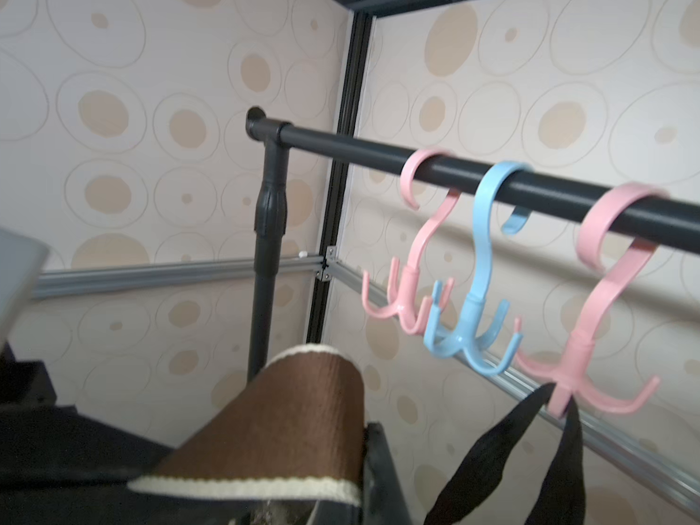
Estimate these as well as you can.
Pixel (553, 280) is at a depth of 0.445 m.
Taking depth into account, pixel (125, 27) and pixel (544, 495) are 0.664 m apart.
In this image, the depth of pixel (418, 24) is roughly 0.585 m.
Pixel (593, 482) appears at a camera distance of 0.430 m.
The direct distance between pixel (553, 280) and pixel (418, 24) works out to 0.489 m.
